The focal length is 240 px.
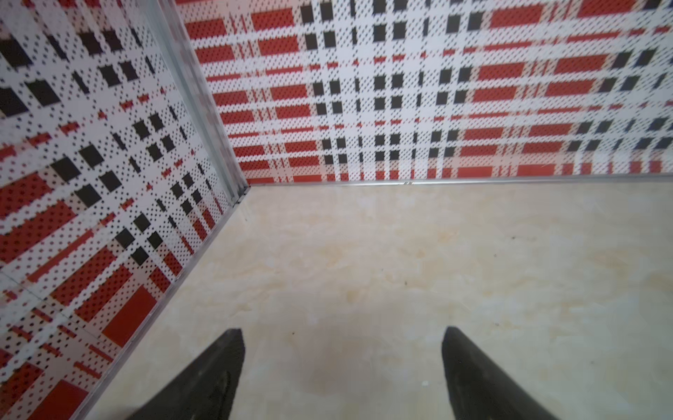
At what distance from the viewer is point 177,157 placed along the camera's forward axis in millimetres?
416

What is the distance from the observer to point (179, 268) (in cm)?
41.8

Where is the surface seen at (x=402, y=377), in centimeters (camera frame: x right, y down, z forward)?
(5.9, 15.2, 22.7)

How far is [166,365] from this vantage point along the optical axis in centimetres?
25.8

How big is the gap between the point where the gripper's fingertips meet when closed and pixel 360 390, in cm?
17.0

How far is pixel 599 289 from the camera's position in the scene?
0.888 feet

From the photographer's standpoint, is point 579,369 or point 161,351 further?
point 161,351

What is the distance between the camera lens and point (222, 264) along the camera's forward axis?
1.181 ft

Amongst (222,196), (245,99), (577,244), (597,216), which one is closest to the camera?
(577,244)

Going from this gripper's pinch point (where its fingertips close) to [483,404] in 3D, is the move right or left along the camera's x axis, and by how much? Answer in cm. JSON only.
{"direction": "right", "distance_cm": 4.1}

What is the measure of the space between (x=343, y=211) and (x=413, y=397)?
0.27 m

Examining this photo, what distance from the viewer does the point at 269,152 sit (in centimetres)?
51.6

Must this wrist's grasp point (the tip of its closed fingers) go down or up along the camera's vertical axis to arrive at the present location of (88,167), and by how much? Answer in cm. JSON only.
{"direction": "up", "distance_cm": 9.6}

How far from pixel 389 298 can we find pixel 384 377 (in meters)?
0.08

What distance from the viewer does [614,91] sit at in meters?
0.39

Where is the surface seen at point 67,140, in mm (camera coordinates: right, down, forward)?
(-312, -71, 269)

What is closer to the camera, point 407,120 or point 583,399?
point 583,399

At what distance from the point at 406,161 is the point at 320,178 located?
0.636ft

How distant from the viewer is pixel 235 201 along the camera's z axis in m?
0.54

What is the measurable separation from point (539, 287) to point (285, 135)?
468mm

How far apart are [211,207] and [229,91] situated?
21.9cm

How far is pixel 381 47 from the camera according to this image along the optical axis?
38.6 centimetres

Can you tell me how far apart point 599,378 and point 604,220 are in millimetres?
241

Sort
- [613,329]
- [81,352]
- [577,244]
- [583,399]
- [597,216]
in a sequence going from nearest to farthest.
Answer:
1. [583,399]
2. [613,329]
3. [81,352]
4. [577,244]
5. [597,216]

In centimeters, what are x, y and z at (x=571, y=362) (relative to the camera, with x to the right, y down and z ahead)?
(21.5, 13.6, 22.2)

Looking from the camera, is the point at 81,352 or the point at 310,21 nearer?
the point at 81,352

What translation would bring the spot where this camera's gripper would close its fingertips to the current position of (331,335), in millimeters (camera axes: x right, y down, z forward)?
(-11, 82, 170)
